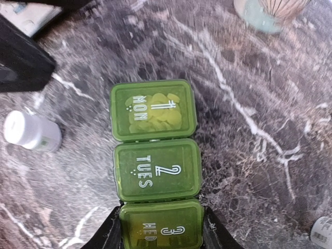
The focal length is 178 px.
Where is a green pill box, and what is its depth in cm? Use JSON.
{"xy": [155, 161], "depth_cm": 7.9}
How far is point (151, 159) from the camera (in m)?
0.079
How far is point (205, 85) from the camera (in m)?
0.155
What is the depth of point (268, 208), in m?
0.132
